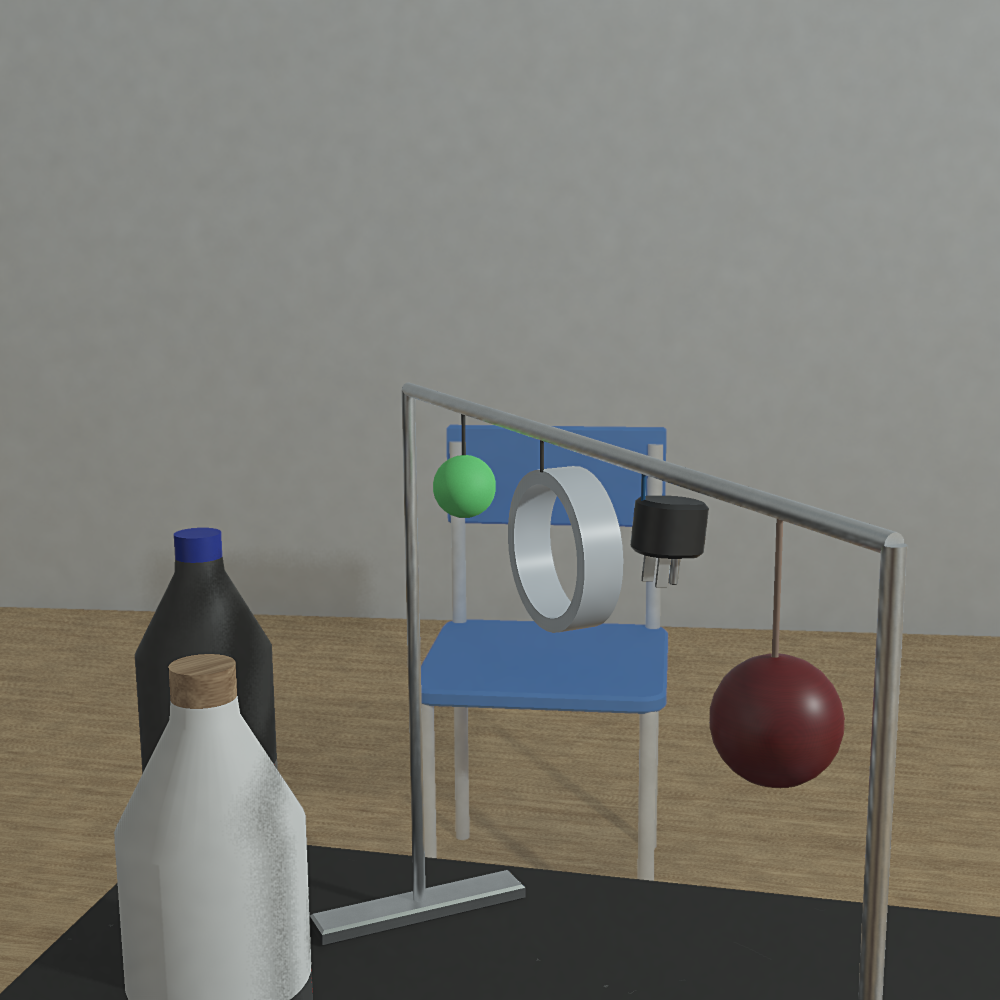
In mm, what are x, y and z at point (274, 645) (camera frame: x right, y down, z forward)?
(-663, 428, 4086)

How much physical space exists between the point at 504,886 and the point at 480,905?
2.4cm

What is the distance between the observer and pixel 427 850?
7.959 feet

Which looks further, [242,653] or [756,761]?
[242,653]

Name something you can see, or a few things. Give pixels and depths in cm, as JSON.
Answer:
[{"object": "bottle", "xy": [212, 857], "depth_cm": 61.1}]

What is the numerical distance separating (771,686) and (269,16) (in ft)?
12.521

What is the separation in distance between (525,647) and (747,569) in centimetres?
173.5

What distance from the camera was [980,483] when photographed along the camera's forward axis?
402.8 centimetres

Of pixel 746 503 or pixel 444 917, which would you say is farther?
pixel 444 917

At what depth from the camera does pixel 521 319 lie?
4.097m

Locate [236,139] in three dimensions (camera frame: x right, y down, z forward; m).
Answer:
(-0.776, -1.062, 4.092)

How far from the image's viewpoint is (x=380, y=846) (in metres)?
2.802

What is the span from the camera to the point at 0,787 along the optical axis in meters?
3.102

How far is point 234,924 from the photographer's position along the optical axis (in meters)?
0.619

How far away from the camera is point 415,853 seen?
1.018 meters

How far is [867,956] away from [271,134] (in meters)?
3.836

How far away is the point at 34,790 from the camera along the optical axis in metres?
3.085

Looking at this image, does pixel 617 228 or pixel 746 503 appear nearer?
pixel 746 503
